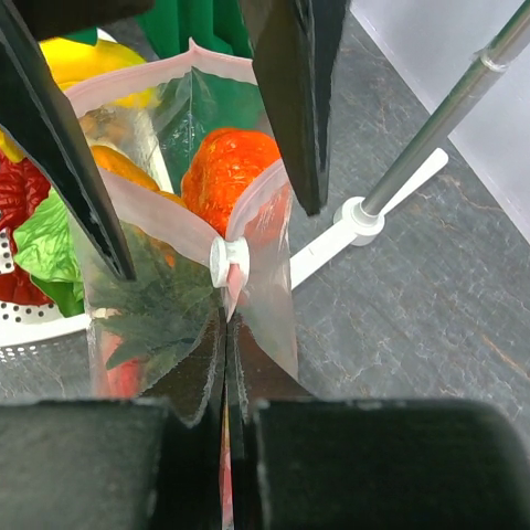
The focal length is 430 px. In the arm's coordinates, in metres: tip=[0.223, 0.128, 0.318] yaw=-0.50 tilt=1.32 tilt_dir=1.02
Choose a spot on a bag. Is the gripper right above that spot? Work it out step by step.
Bag: pixel (155, 320)
Spot straight below the gripper: (227, 326)
Error right in the picture ~ -0.024 m
Error up in the picture ~ 0.012 m
Picture right, in the arm's axes = (cos(yaw), sin(yaw)) = (cos(-0.50), sin(-0.50)) = (0.878, -0.479)
Picture up, in the arm's axes = (-sin(yaw), cos(yaw)) = (0.479, 0.878)
Move = error right * picture right + error up * picture up = -0.024 * (0.878, -0.479) + 0.012 * (0.479, 0.878) = (-0.015, 0.022) m
New position = tip + move = (0.223, 0.128) + (-0.015, 0.022) = (0.208, 0.150) m
Distance to move = sqrt((-0.015)**2 + 0.022**2) = 0.027 m
Lined up (within 0.02 m)? 0.027 >= 0.02, so no
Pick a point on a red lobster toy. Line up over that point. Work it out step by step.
Red lobster toy: pixel (18, 184)
Spot straight below the gripper: (227, 326)
Error right in the picture ~ -0.160 m
Error up in the picture ~ 0.212 m
Picture right, in the arm's axes = (cos(yaw), sin(yaw)) = (cos(-0.50), sin(-0.50)) = (0.878, -0.479)
Picture up, in the arm's axes = (-sin(yaw), cos(yaw)) = (0.479, 0.878)
Move = error right * picture right + error up * picture up = -0.160 * (0.878, -0.479) + 0.212 * (0.479, 0.878) = (-0.039, 0.263) m
New position = tip + move = (0.223, 0.128) + (-0.039, 0.263) = (0.184, 0.391) m
Distance to move = sqrt((-0.039)**2 + 0.263**2) = 0.266 m
Already lined up (within 0.02 m)? 0.266 >= 0.02, so no
